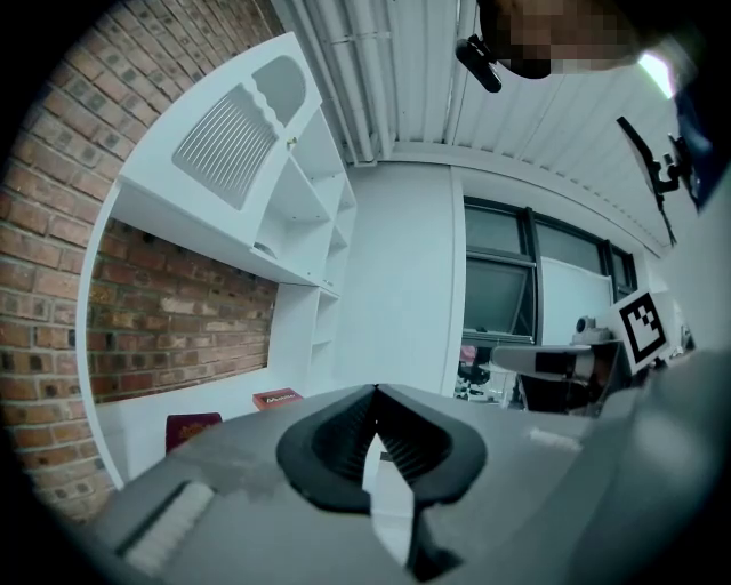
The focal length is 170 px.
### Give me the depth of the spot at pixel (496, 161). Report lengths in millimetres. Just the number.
1218

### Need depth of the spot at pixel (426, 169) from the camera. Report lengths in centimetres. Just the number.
141.3

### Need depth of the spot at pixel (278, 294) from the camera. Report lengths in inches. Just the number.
29.9

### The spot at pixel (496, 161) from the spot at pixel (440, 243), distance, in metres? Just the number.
1.150

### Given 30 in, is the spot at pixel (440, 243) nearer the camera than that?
No

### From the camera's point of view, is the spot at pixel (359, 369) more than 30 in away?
Yes

